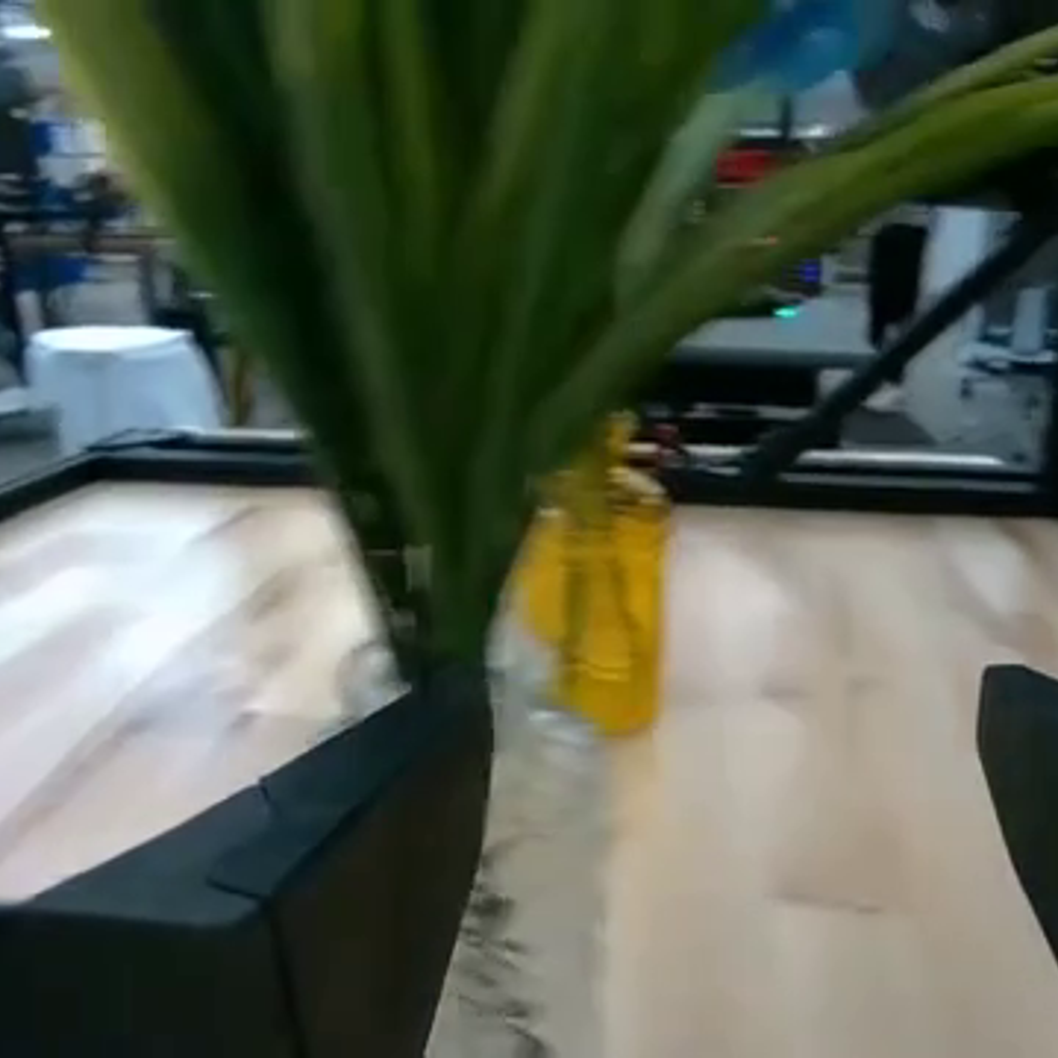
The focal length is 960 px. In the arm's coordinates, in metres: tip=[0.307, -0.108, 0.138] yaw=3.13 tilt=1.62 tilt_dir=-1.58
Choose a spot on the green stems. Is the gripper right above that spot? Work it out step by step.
Green stems: at (412, 265)
Going straight down, the gripper lands: below the image
Gap right in the image ≈ -0.043 m
Gap up in the image ≈ 0.022 m
Image right, in the arm's axes = (cos(yaw), sin(yaw)) = (cos(3.13), sin(3.13)) = (-1.000, 0.012)
Image up, in the arm's axes = (-sin(yaw), cos(yaw)) = (-0.012, -1.000)
Move = gap right · image right + gap up · image up = -0.043 · (-1.000, 0.012) + 0.022 · (-0.012, -1.000) = (0.043, -0.023) m
Target = tip + move = (0.307, -0.108) + (0.043, -0.023) = (0.350, -0.131) m
Distance to move = √(0.043² + (-0.023)²) = 0.049 m
Lined up (within 0.02 m)? 0.049 ≥ 0.02, so no
